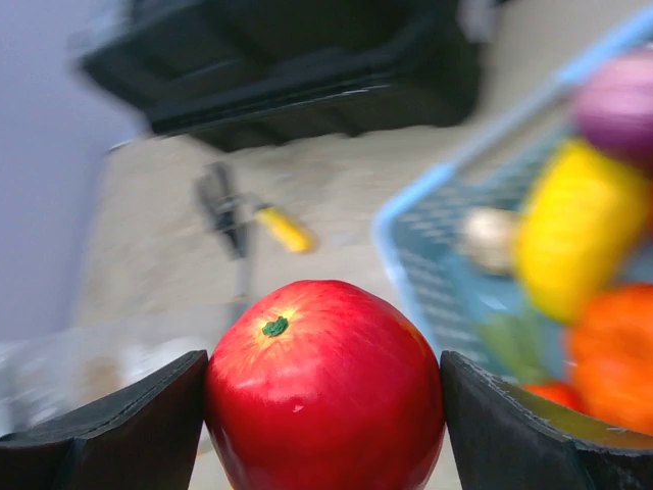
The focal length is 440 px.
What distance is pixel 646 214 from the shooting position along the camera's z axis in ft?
0.80

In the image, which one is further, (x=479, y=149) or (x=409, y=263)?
(x=409, y=263)

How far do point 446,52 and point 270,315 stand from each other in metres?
0.25

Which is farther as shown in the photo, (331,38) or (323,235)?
(323,235)

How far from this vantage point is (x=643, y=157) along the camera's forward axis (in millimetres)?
212

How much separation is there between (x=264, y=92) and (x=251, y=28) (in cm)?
6.4

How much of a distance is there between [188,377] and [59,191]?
2.960ft

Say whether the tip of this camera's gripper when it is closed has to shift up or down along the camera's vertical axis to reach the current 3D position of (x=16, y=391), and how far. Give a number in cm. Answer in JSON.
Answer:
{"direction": "down", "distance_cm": 3.2}

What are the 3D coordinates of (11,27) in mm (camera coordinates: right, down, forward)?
(-493, -341, 696)

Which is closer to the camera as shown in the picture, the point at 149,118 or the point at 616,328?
the point at 616,328

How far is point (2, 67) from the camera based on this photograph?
74.8 cm

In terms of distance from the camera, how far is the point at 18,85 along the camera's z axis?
0.78 meters

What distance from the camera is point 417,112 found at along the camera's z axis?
14.81 inches

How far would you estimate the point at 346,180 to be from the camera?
0.46 metres

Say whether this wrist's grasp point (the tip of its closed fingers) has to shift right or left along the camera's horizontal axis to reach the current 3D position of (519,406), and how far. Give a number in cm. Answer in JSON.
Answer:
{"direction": "right", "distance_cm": 4.0}

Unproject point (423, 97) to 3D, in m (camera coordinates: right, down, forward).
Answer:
(0.075, -0.113, 0.340)

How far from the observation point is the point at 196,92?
1.441 ft

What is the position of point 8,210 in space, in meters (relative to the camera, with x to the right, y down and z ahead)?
(-0.566, -0.061, 0.788)

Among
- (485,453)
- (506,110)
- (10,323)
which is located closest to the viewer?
(485,453)

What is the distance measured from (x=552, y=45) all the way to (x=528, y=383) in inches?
10.44

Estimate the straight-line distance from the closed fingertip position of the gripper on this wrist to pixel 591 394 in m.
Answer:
0.17

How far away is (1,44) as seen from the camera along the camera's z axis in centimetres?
71.2

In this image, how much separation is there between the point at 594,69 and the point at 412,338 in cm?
18.6

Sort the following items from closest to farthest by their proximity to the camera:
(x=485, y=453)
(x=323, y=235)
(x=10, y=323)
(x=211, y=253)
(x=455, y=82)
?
(x=485, y=453), (x=455, y=82), (x=323, y=235), (x=211, y=253), (x=10, y=323)

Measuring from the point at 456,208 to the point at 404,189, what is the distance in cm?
10.2

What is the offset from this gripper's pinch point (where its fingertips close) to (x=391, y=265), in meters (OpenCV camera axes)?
(0.043, -0.024, 0.144)

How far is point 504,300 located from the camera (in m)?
0.32
